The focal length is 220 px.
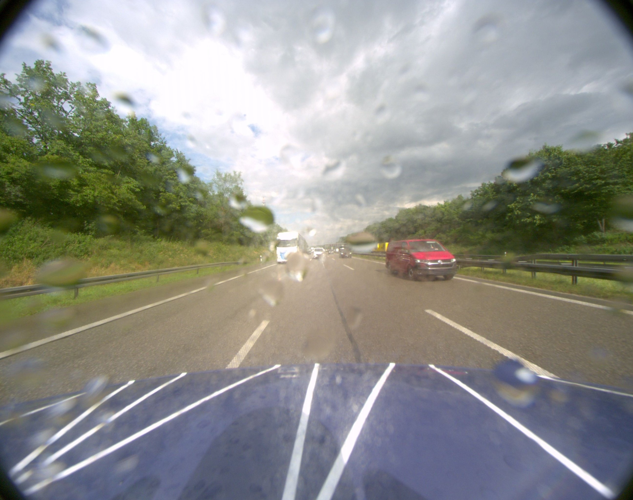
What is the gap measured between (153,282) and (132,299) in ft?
16.1

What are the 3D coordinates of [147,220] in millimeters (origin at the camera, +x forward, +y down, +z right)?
(20634, -2945, -15808)

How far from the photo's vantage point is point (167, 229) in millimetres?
24193

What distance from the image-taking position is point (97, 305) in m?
7.97

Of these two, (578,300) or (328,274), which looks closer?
(578,300)

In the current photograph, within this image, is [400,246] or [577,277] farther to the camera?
[400,246]

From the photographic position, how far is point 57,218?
45.5 ft

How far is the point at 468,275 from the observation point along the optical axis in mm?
11173

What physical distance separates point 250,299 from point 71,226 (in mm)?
16198

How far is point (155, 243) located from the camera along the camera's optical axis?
18.8 m

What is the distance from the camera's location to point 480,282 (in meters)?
9.90

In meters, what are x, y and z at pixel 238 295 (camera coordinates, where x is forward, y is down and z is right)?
(8.58, 1.66, -3.07)

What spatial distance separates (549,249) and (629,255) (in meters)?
8.85

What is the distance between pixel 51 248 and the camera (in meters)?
11.4

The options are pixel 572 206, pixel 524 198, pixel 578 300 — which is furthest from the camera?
pixel 524 198

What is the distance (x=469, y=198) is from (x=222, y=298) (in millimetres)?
73280

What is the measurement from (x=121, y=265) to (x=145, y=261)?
6.74ft

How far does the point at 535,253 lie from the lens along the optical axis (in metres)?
32.7

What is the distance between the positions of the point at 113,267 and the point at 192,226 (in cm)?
1268

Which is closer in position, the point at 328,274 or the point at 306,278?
the point at 306,278

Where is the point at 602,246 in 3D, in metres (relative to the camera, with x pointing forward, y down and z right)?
(25.79, -0.72, 33.05)

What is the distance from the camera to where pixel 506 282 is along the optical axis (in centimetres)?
890

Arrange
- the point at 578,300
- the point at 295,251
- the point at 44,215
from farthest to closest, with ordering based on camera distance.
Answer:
the point at 295,251
the point at 44,215
the point at 578,300
